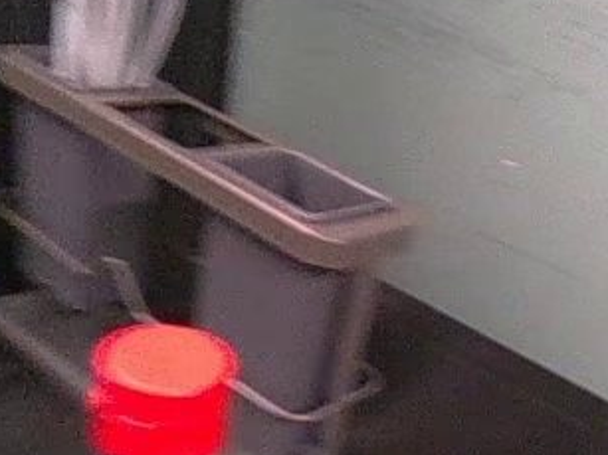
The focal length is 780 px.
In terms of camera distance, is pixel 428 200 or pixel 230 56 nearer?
pixel 428 200

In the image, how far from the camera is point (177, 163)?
1.069 feet

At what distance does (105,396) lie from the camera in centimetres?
16.5

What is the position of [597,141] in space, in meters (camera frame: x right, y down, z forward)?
(0.302, -0.090, 0.789)

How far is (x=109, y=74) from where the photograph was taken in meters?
0.408

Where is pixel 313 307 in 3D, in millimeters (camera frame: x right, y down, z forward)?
(4, 32, 312)

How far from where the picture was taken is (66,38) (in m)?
0.414

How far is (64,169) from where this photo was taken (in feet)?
1.333

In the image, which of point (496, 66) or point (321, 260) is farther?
point (496, 66)

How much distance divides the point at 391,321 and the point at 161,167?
0.281 metres

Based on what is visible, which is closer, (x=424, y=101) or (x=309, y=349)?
(x=309, y=349)

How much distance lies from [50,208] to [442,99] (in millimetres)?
572

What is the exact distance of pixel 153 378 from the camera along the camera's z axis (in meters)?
0.164

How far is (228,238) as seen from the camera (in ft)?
1.077

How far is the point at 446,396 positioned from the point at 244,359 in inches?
7.93

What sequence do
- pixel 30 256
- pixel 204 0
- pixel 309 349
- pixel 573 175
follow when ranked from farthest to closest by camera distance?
pixel 204 0 > pixel 573 175 > pixel 30 256 > pixel 309 349

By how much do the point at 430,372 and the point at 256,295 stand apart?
22.8 centimetres

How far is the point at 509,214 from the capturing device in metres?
0.870

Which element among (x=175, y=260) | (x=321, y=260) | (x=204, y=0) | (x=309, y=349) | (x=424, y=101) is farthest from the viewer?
(x=204, y=0)

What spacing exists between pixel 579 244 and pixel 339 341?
57.3 cm

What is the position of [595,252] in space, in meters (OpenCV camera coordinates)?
(0.312, 0.025, 0.811)

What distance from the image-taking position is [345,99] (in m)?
0.988

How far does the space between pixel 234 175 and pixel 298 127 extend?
0.741 m
